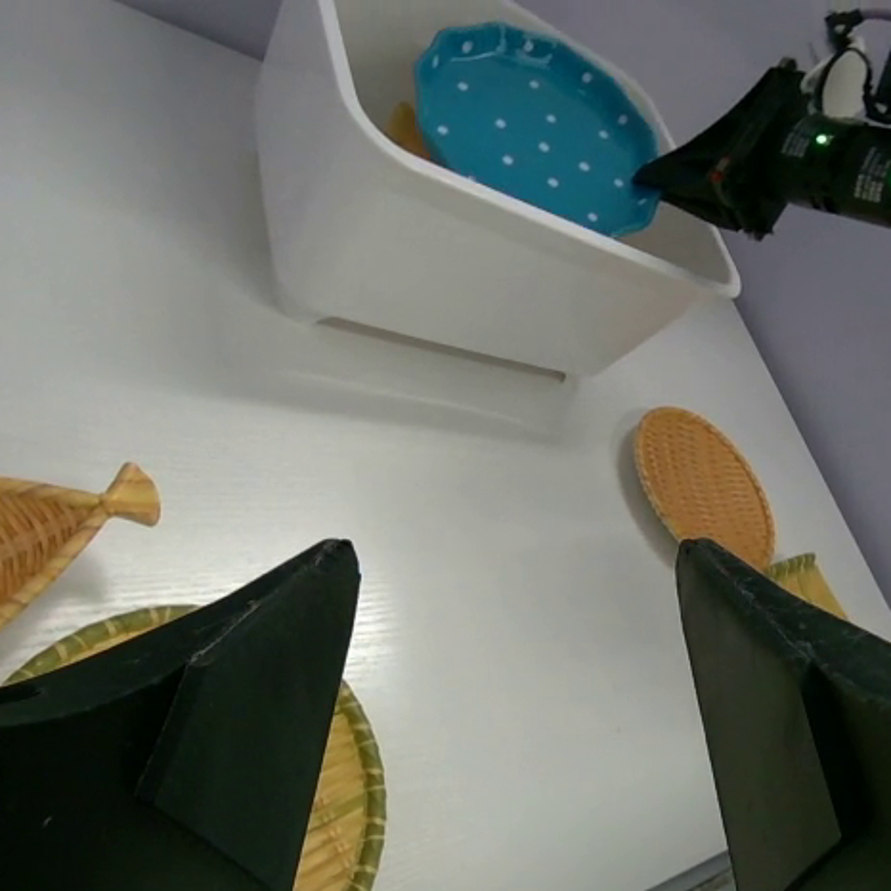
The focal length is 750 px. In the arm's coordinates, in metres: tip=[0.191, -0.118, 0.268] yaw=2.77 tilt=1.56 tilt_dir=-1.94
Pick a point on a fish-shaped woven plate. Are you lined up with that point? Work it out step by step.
Fish-shaped woven plate: pixel (4, 536)
Where the gripper would land, going straight down: (166, 822)
Offset right in the image ≈ -0.101 m
Offset up in the image ≈ 0.093 m
Image right, in the arm's axes = (cos(yaw), sin(yaw)) = (cos(2.77), sin(2.77)) = (-0.932, 0.363)
Image up, in the arm's axes = (-sin(yaw), cos(yaw)) = (-0.363, -0.932)
Move = offset right × image right + offset up × image up = -0.101 × (-0.932, 0.363) + 0.093 × (-0.363, -0.932) = (0.060, -0.123) m
Goal = tip + move = (0.191, -0.118) + (0.060, -0.123) = (0.251, -0.241) m
Distance to move = √(0.060² + (-0.123)²) = 0.137 m
Lined up (within 0.02 m)? 0.137 ≥ 0.02, so no
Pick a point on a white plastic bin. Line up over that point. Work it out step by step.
White plastic bin: pixel (387, 239)
Where the gripper would land, going straight down: (166, 822)
Offset right in the image ≈ 0.008 m
Offset up in the image ≈ 0.300 m
Image right, in the arm's axes = (cos(yaw), sin(yaw)) = (cos(2.77), sin(2.77)) = (-0.932, 0.363)
Image up, in the arm's axes = (-sin(yaw), cos(yaw)) = (-0.363, -0.932)
Move = offset right × image right + offset up × image up = 0.008 × (-0.932, 0.363) + 0.300 × (-0.363, -0.932) = (-0.116, -0.277) m
Goal = tip + move = (0.191, -0.118) + (-0.116, -0.277) = (0.075, -0.395) m
Distance to move = √((-0.116)² + (-0.277)²) = 0.300 m
Lined up already (within 0.02 m)? 0.300 ≥ 0.02, so no
